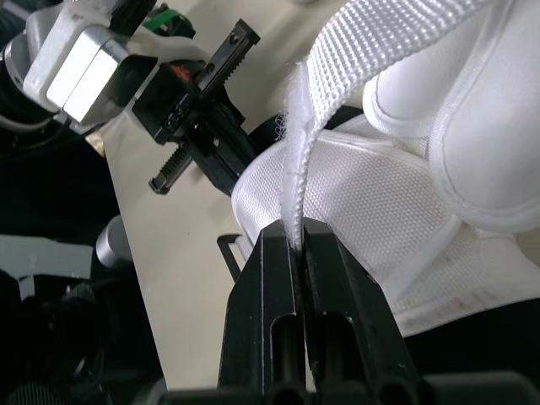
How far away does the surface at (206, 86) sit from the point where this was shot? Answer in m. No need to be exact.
0.18
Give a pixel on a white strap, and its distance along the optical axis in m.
(353, 60), 0.07 metres
